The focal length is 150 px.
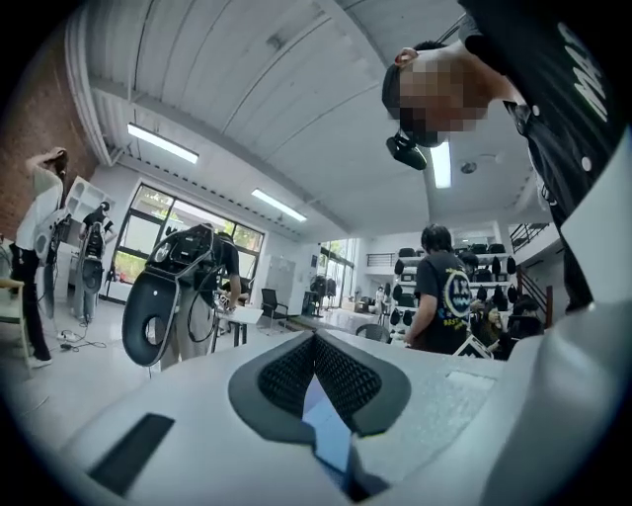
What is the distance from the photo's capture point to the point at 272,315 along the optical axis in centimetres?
298.5

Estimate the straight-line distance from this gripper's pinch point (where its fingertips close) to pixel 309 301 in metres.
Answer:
5.35

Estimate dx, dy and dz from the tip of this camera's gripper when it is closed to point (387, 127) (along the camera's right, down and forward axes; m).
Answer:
(0.776, -1.457, 1.148)

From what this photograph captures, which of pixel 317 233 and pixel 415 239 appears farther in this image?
pixel 415 239

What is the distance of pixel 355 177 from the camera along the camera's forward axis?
2137mm

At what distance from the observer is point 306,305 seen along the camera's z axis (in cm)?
506.3

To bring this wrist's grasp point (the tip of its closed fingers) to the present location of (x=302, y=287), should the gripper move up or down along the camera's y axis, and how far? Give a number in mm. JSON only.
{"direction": "down", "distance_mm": 971}

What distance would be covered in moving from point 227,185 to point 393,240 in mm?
6370

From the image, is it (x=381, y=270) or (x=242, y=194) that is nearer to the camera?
(x=242, y=194)

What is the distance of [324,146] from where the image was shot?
66.73 inches

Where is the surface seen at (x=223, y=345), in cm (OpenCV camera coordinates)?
(-154.5, 150.9, 201.9)

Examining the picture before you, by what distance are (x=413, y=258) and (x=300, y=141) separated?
2.53 m

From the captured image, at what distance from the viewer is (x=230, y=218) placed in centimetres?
363.2

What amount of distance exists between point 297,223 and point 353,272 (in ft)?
11.83

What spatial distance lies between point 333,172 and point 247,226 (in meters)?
2.98

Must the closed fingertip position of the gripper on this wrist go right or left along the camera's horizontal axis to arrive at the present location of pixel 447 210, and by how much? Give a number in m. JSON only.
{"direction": "right", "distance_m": 2.516}

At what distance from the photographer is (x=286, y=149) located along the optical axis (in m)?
1.81

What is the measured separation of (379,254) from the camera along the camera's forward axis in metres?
6.33

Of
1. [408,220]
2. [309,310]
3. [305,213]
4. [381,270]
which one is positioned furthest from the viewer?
[381,270]

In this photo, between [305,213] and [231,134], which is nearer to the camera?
[231,134]

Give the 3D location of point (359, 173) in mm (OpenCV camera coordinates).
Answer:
(653, -1230, 2039)

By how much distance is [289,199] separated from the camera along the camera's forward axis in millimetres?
3047

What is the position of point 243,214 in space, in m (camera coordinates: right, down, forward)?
(-1.956, -1.069, 3.683)

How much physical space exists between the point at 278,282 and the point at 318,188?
103.82 inches

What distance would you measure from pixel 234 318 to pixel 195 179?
323.8 centimetres

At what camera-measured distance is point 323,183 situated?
2414 mm

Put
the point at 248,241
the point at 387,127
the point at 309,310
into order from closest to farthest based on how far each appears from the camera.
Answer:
the point at 387,127 → the point at 248,241 → the point at 309,310
